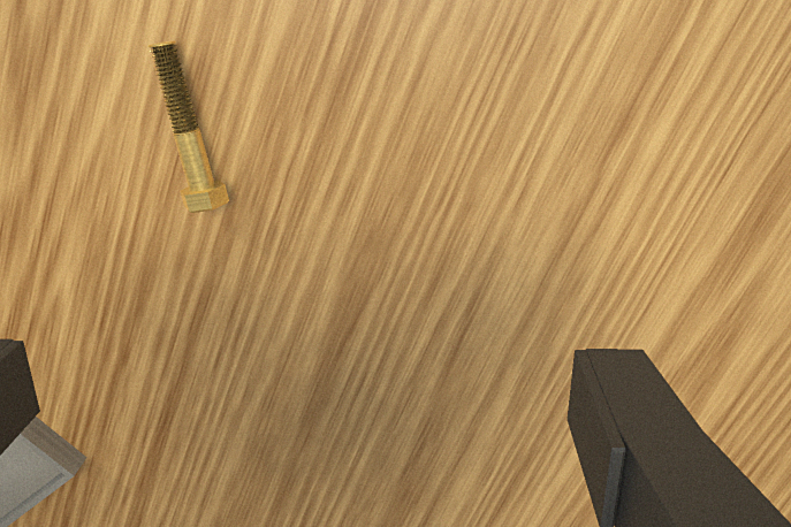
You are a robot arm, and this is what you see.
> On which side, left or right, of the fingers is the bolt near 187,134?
left
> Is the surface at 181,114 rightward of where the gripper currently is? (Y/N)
N
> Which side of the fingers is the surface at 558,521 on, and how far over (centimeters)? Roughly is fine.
7 centimeters right
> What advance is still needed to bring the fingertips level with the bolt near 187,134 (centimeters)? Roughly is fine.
about 10 centimeters
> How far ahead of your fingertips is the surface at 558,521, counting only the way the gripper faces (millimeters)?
about 114 millimeters
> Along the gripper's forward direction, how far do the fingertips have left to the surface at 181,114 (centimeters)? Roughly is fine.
about 10 centimeters
